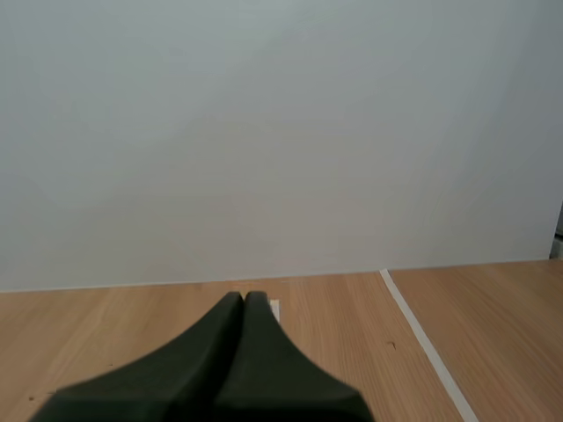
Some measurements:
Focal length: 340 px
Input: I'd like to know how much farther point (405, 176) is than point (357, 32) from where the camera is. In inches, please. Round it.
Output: 3 in
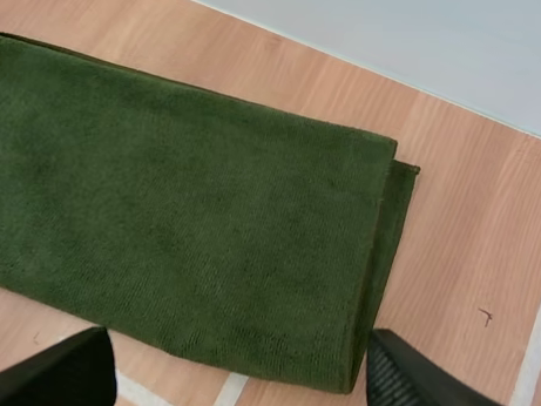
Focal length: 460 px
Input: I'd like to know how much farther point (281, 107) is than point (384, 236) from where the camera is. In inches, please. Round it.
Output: 2 in
